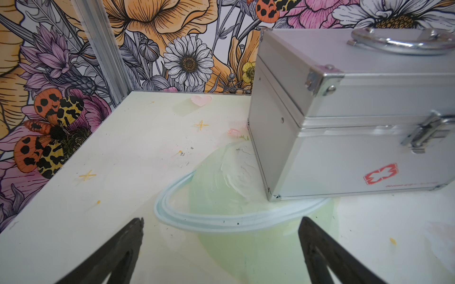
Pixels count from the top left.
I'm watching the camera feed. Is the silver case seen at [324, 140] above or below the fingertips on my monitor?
Above

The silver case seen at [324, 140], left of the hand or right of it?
Right

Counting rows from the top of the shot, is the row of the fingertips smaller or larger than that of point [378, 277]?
Smaller

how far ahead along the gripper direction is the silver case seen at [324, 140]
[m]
0.059 meters

